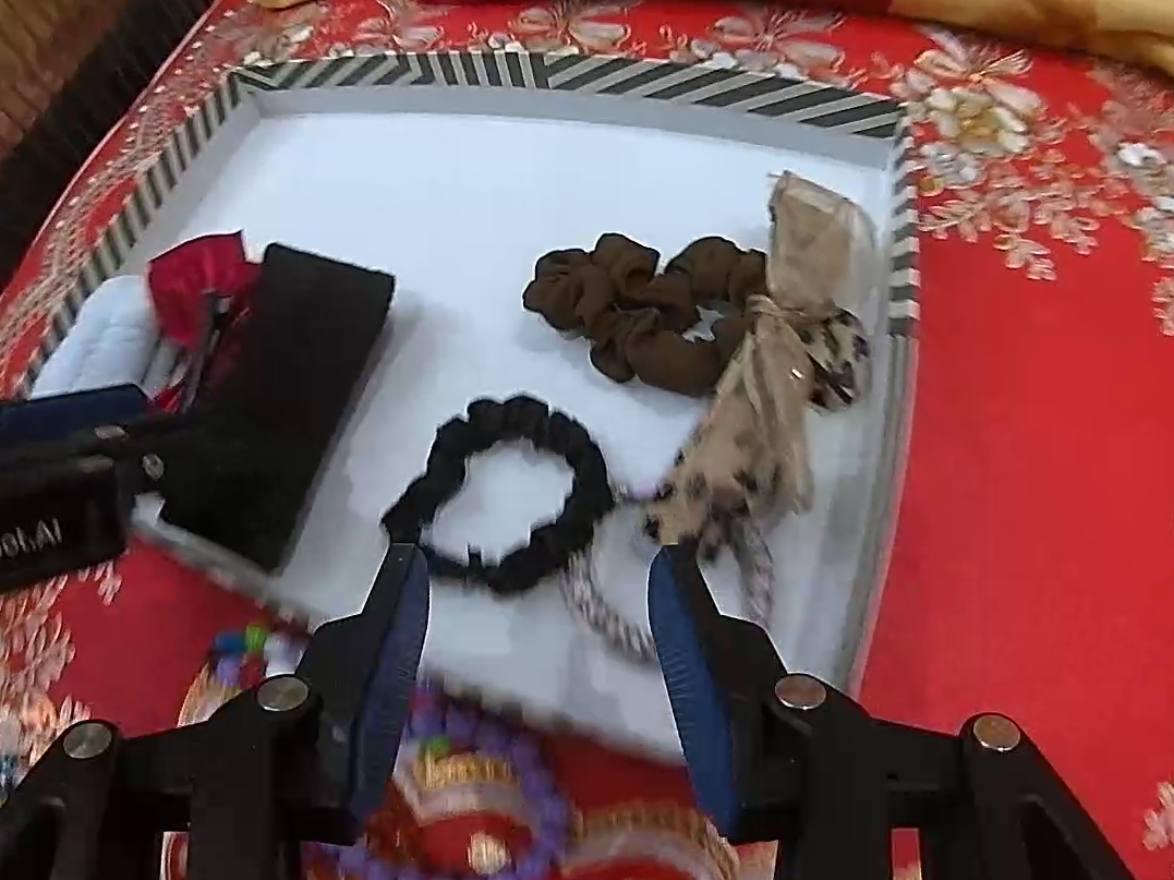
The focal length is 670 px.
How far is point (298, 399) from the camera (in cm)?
20.8
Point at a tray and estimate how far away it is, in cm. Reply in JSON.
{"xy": [433, 169], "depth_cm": 28.3}
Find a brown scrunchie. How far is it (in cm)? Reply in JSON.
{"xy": [603, 292], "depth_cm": 20.5}
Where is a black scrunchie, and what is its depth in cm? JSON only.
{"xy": [523, 420], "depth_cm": 20.5}
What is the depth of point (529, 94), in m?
0.272
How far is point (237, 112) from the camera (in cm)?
32.0
